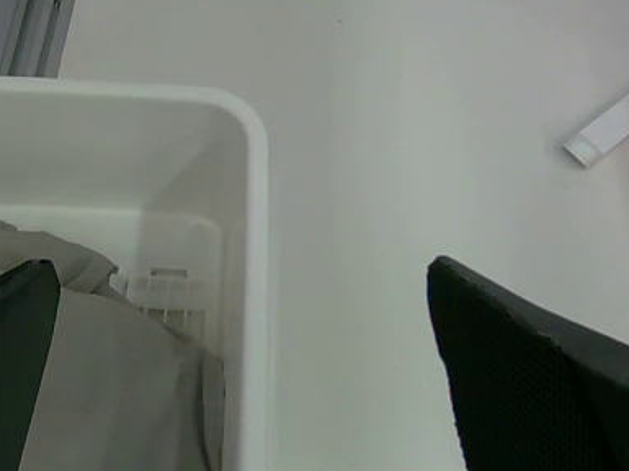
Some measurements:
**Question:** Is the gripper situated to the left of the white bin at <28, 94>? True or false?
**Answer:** false

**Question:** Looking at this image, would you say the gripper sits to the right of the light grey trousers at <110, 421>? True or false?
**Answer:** true

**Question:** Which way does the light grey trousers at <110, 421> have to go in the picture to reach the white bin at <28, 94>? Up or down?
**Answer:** up

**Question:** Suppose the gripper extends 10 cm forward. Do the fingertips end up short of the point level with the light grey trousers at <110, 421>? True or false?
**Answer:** false

